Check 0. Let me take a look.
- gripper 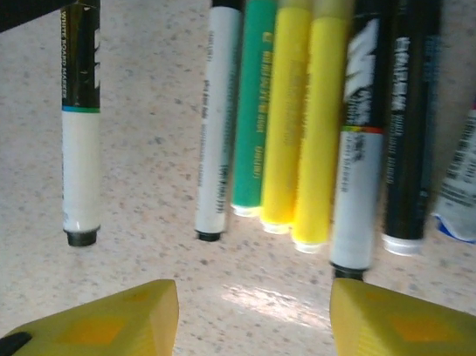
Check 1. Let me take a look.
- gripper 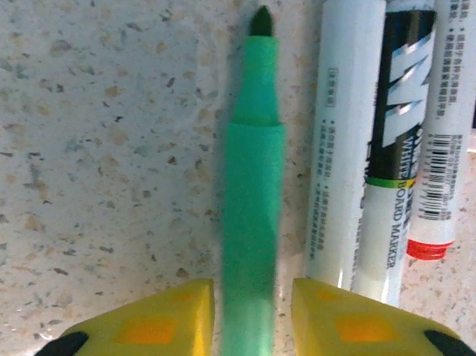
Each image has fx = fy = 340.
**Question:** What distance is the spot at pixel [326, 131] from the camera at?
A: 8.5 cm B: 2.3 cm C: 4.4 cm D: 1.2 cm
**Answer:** A

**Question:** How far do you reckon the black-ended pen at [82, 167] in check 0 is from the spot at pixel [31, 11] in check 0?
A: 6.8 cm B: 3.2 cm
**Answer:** A

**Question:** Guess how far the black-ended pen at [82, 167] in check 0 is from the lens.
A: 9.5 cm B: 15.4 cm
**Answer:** B

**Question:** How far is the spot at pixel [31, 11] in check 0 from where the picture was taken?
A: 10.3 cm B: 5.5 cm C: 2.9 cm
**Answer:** A

